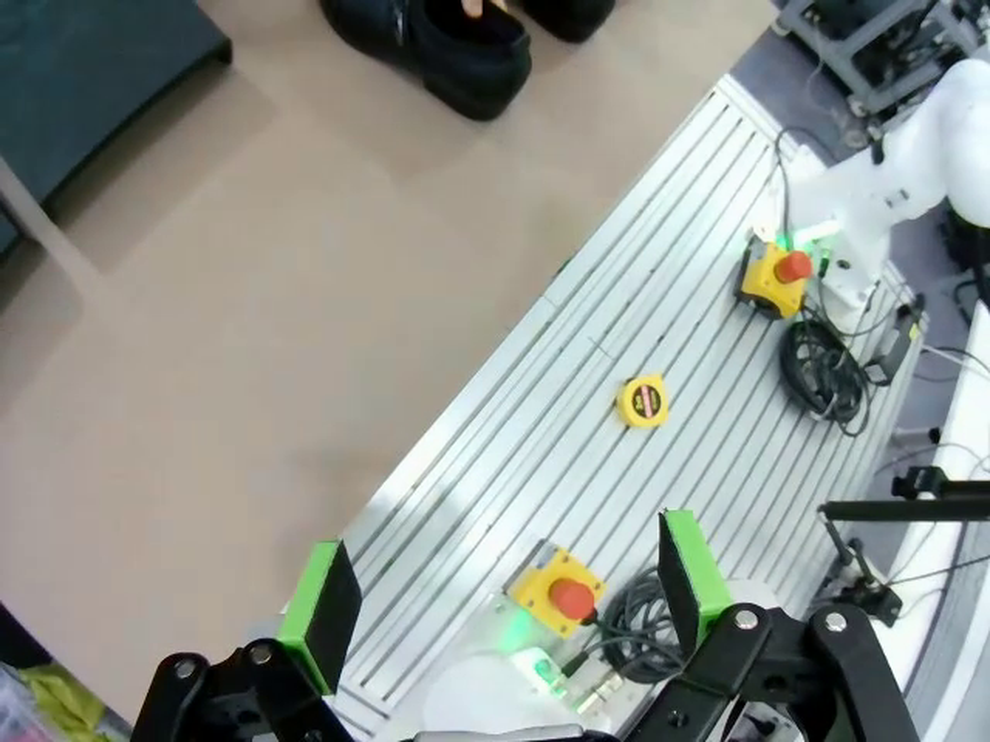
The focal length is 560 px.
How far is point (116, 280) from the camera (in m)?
0.39
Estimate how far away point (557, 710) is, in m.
0.48
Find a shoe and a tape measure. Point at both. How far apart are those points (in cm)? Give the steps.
Shoe: at (472, 62), depth ≈ 42.5 cm
Tape measure: at (641, 401), depth ≈ 63.8 cm
Gap in the image plane ≈ 34.9 cm
Depth gap = 63.8 − 42.5 = 21.3 cm
Total distance = √(gap in the image plane² + depth gap²) = √(34.9² + 21.3²) = 40.9 cm
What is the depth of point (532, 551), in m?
0.60
